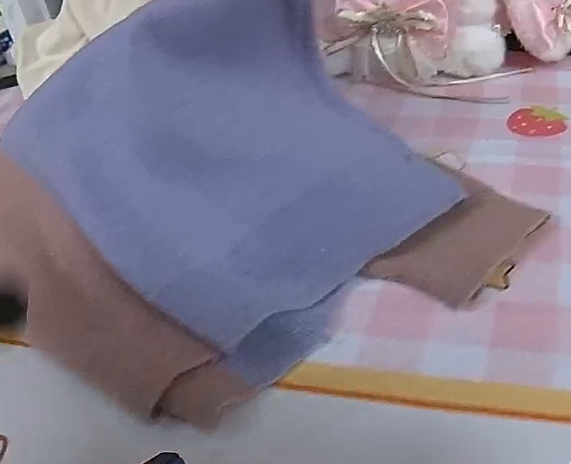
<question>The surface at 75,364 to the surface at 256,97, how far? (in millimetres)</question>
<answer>approx 151 millimetres</answer>
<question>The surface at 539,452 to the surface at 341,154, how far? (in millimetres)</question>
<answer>approx 157 millimetres</answer>
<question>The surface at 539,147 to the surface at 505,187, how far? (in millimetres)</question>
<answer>approx 45 millimetres</answer>
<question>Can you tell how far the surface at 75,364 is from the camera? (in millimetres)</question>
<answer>Its depth is about 260 millimetres.</answer>
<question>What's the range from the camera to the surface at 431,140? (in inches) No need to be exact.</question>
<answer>13 inches, roughly.</answer>
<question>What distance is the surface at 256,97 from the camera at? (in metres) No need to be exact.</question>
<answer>About 0.28 metres from the camera.</answer>
